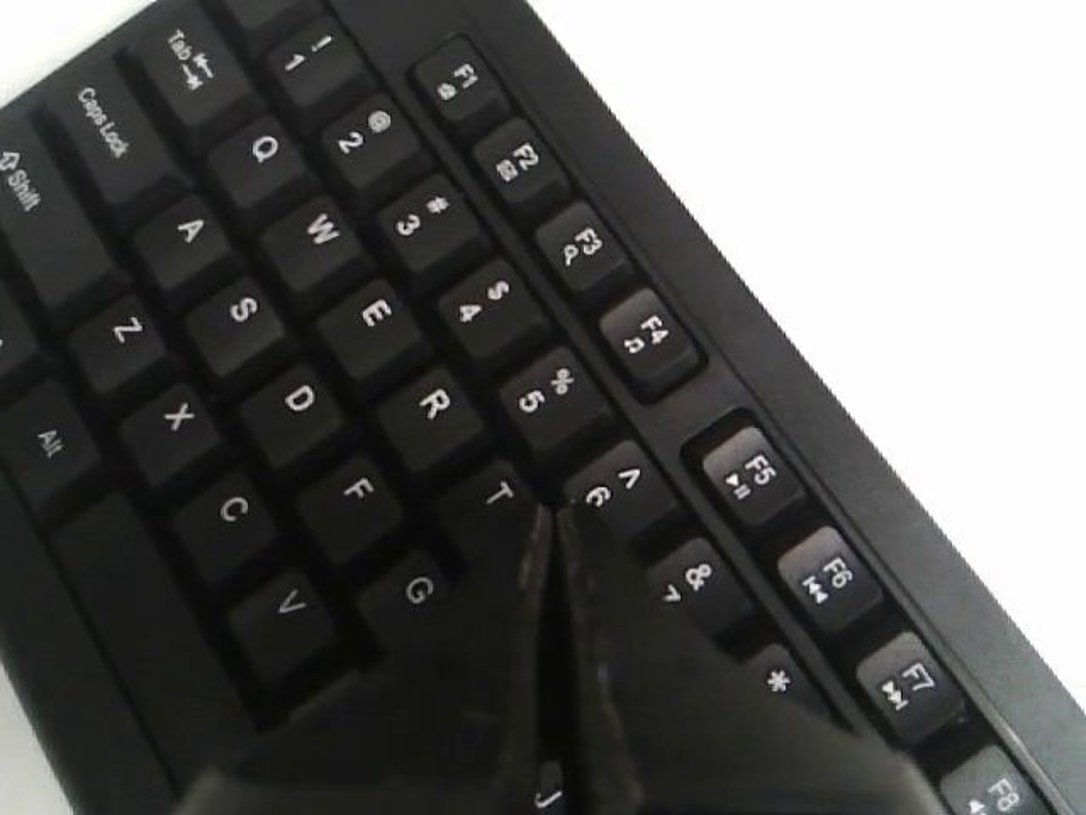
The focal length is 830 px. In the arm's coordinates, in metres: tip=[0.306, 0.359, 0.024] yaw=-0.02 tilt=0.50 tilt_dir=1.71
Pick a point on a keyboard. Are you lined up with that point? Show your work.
Keyboard: at (306, 306)
Going straight down, the gripper lands at: (556, 594)
Offset right in the image ≈ -0.044 m
Offset up in the image ≈ 0.047 m
Image right, in the arm's axes = (cos(yaw), sin(yaw)) = (cos(-0.02), sin(-0.02)) = (1.000, -0.020)
Image up, in the arm's axes = (-sin(yaw), cos(yaw)) = (0.020, 1.000)
Move = offset right * image right + offset up * image up = -0.044 * (1.000, -0.020) + 0.047 * (0.020, 1.000) = (-0.043, 0.048) m
Target = tip + move = (0.306, 0.359) + (-0.043, 0.048) = (0.263, 0.407) m
Distance to move = sqrt((-0.043)^2 + 0.048^2) = 0.064 m
Lined up (within 0.02 m)? 0.064 >= 0.02, so no
